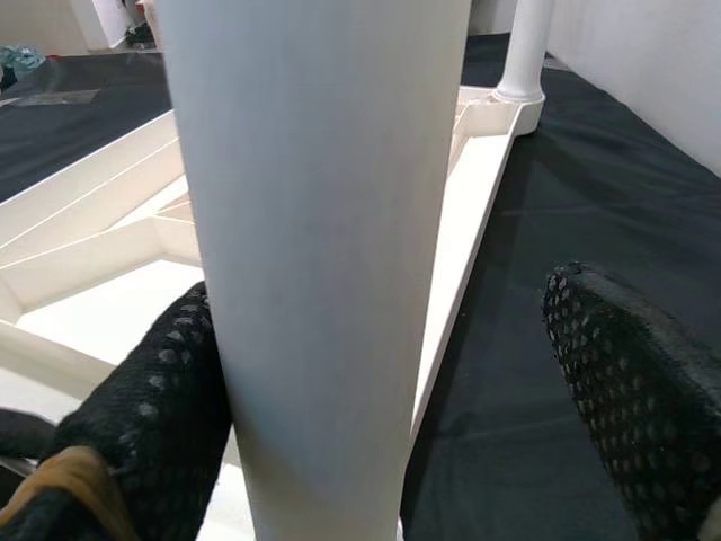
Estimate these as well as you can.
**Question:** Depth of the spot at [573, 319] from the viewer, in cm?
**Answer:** approximately 8.4 centimetres

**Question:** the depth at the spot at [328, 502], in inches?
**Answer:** approximately 3.2 inches

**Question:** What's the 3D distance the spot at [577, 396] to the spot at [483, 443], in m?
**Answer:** approximately 0.142 metres

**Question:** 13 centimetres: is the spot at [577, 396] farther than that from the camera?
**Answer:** no

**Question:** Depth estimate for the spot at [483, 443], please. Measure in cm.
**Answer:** approximately 21.1 centimetres

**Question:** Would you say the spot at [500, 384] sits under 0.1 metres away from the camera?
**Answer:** no

